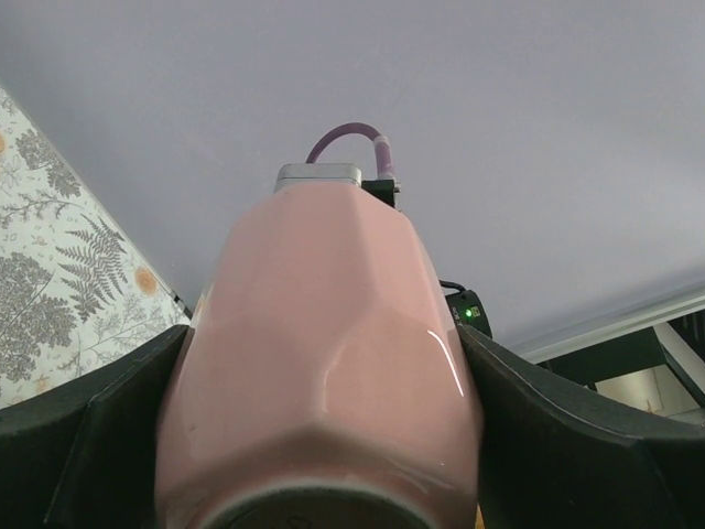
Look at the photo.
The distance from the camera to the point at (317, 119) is 62.6 centimeters.
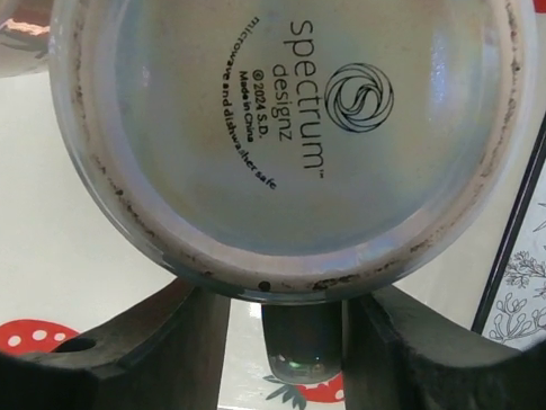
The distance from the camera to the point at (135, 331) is 8.2 centimeters.
